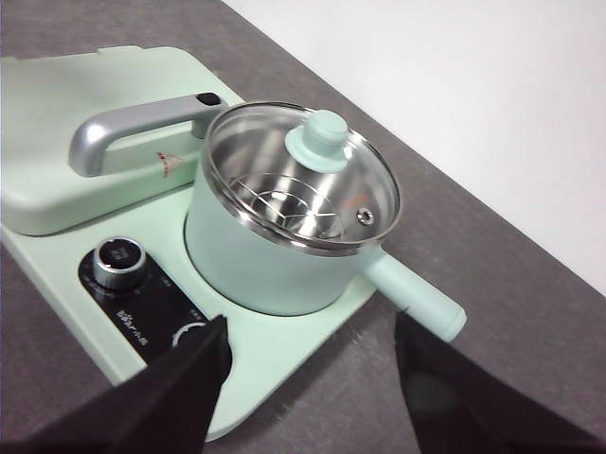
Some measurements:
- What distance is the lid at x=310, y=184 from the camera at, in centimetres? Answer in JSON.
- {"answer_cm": 35.8}
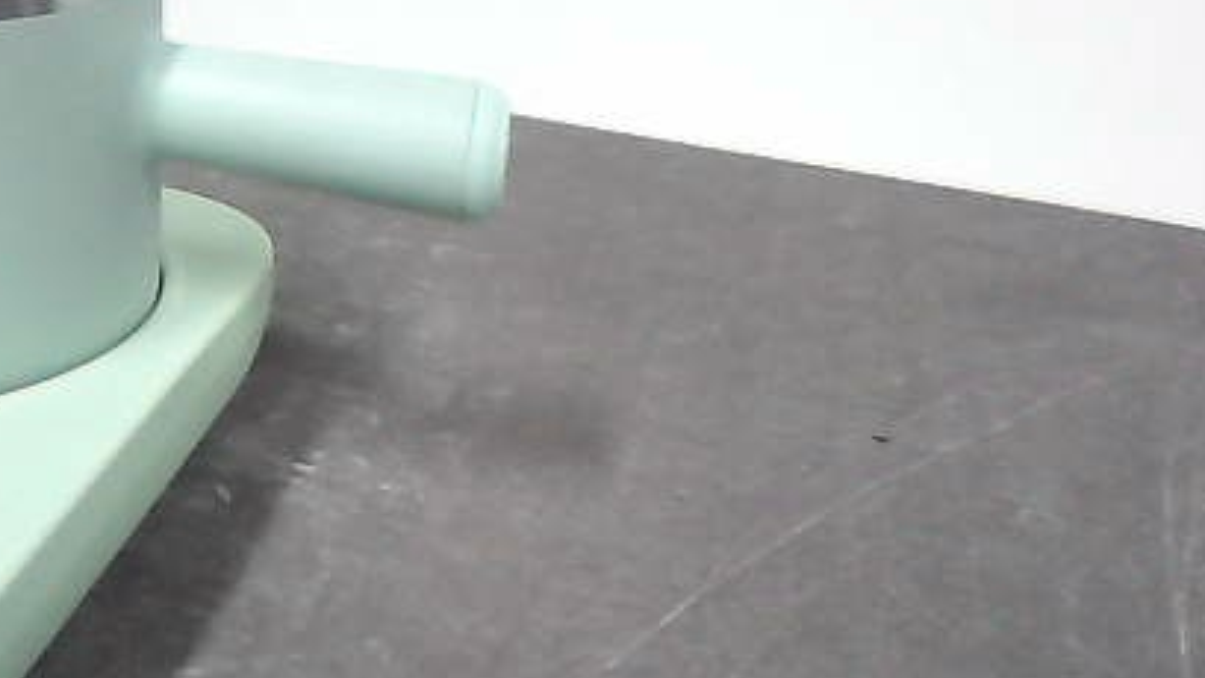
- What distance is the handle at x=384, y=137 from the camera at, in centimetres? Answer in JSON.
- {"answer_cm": 30.0}
